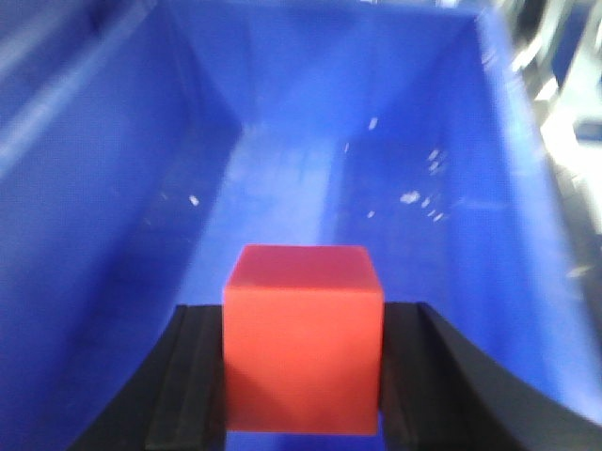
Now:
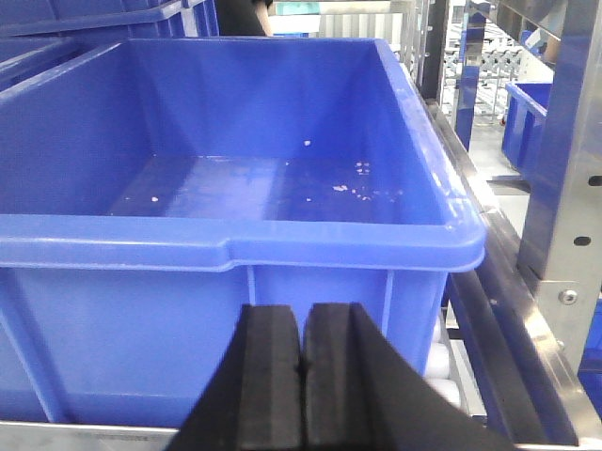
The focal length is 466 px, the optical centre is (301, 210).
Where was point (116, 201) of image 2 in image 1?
[153, 199]
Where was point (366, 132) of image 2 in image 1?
[448, 122]
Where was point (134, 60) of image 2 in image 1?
[166, 19]
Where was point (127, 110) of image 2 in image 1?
[160, 87]
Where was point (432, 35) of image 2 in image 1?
out of view
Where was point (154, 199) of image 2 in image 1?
[194, 201]
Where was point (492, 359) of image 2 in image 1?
out of view
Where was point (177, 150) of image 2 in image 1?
[218, 121]
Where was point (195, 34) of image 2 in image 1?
out of view
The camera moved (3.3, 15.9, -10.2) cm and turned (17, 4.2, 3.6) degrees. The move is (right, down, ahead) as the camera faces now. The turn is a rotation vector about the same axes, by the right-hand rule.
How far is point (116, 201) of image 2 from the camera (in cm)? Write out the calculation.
Same point in image 1: (153, 199)
Lens distortion: small
Without the rotation = (153, 199) rotated by (-17, -4.2, -3.6) degrees = (111, 354)
Disparity in y = 354 − 201 = 153 px
Pixels from centre = 354 − 210 = 144 px
Depth = (focal length × move down − pixels from centre × move ahead) ÷ disparity = (466 × 15.9 − 144 × (-10.2)) ÷ 153 = (7409.4 − (-1468.8)) ÷ 153 = 8878.2 ÷ 153 = 58.0 cm
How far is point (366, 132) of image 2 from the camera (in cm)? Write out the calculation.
Same point in image 1: (448, 122)
Lens distortion: small
Without the rotation = (448, 122) rotated by (-17, -4.2, -3.6) degrees = (408, 254)
Disparity in y = 254 − 132 = 122 px
Pixels from centre = 254 − 210 = 44 px
Depth = (focal length × move down − pixels from centre × move ahead) ÷ disparity = (466 × 15.9 − 44 × (-10.2)) ÷ 122 = (7409.4 − (-448.8)) ÷ 122 = 7858.2 ÷ 122 = 64.4 cm
